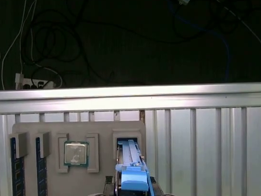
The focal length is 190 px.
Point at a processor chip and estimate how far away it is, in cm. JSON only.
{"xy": [76, 153], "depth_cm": 28.3}
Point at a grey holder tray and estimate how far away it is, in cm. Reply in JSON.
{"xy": [104, 127], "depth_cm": 29.2}
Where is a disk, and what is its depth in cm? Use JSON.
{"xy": [132, 173], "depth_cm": 13.3}
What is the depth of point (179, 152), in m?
0.299
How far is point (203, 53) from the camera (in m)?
1.100
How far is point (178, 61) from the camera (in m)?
1.105
